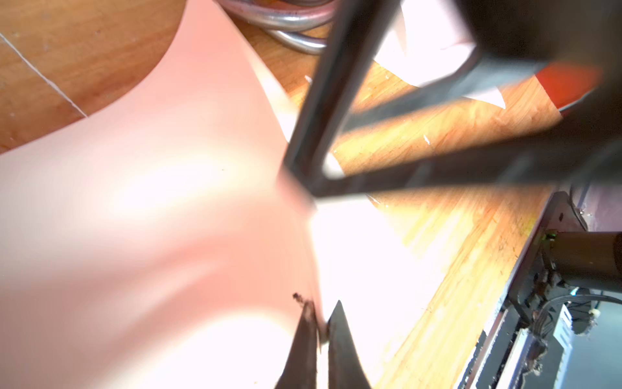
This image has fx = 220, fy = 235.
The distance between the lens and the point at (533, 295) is 25.9 cm.
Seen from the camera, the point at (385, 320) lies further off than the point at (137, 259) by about 5.5 cm.
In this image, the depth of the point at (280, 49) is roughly 20.8 cm.
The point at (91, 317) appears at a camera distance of 12.8 cm.
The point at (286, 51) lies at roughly 21.0 cm from the camera.
